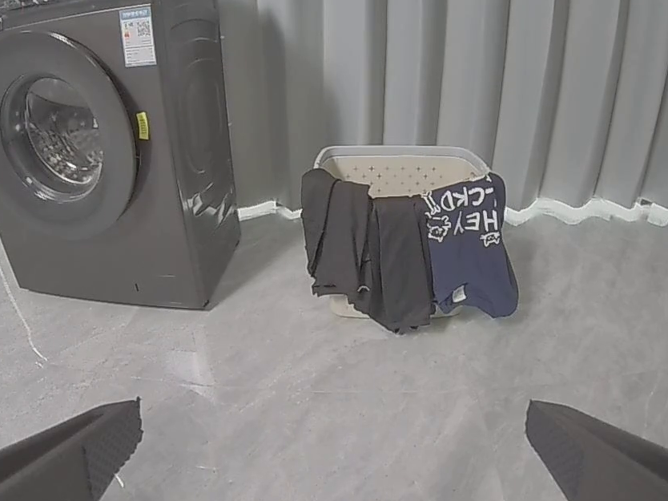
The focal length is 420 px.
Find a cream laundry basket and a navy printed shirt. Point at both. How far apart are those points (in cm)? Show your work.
Cream laundry basket: at (397, 163), depth ≈ 104.7 cm
Navy printed shirt: at (469, 240), depth ≈ 80.7 cm
Gap in the image plane ≈ 20.1 cm
Depth gap = 104.7 − 80.7 = 24.0 cm
Total distance = √(gap in the image plane² + depth gap²) = √(20.1² + 24.0²) = 31.3 cm
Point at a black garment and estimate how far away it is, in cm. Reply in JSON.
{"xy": [356, 245], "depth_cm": 80.8}
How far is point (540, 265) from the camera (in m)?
1.135
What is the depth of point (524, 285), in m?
1.052
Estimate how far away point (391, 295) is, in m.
0.841
